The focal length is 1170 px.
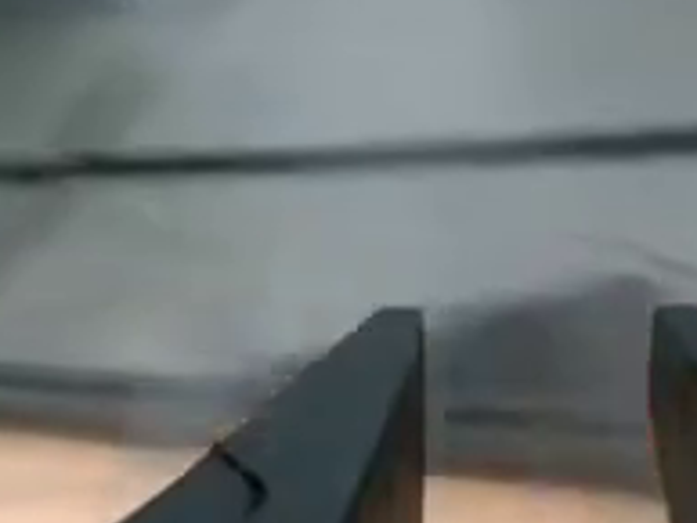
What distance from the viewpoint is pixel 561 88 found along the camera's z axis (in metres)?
1.978

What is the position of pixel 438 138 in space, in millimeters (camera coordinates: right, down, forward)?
(158, -214, 2002)

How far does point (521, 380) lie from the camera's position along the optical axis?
35.3cm

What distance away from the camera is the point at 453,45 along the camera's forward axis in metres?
2.212

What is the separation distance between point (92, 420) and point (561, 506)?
7.37 inches

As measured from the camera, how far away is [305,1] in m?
2.568

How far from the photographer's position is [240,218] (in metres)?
2.066

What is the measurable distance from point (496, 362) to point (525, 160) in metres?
1.544

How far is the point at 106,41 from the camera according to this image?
9.255 ft

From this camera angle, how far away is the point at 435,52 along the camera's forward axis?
2.214 meters

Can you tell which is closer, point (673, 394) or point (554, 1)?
point (673, 394)

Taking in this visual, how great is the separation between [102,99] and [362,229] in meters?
0.944

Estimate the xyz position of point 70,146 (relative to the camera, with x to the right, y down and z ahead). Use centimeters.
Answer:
(-58.5, -24.9, 250.2)

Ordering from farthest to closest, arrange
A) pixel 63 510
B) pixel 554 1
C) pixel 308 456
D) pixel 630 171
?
pixel 554 1 > pixel 630 171 > pixel 63 510 > pixel 308 456

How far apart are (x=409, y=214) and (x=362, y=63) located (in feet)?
1.700

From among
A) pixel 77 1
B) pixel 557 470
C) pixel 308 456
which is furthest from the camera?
pixel 77 1

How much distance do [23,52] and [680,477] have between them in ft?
9.938

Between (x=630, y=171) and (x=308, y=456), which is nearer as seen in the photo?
(x=308, y=456)

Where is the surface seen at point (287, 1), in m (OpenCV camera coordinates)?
(-0.136, -0.588, 2.607)

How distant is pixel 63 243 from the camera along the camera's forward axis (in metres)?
2.231

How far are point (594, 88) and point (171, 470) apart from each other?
5.359 feet

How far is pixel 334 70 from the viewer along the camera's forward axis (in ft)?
7.585
